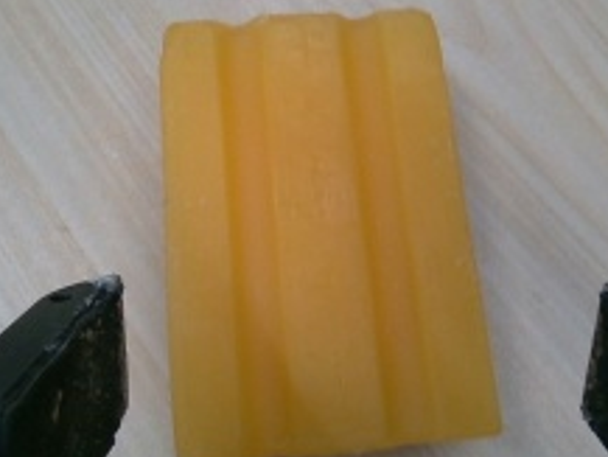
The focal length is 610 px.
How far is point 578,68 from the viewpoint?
192mm

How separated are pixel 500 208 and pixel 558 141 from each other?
1.14 inches

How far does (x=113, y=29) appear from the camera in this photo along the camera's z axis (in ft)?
0.615

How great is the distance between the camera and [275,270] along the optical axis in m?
0.138

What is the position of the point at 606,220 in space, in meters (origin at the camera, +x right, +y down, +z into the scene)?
(0.088, -0.002, 0.179)

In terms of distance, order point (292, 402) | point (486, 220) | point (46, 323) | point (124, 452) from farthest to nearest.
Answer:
point (486, 220) > point (124, 452) > point (292, 402) > point (46, 323)

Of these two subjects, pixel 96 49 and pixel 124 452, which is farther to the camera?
pixel 96 49

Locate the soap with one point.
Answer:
(320, 231)

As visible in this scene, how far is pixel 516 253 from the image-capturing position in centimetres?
17.4

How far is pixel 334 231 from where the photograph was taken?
14.1cm

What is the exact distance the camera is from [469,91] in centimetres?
18.8

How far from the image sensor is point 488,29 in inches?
7.63

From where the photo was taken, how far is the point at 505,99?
0.187 m

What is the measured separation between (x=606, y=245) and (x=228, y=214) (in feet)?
0.364

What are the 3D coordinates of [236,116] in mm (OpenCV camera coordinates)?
(-16, -27, 150)

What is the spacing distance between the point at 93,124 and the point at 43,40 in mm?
32

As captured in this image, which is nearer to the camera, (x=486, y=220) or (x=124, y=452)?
(x=124, y=452)
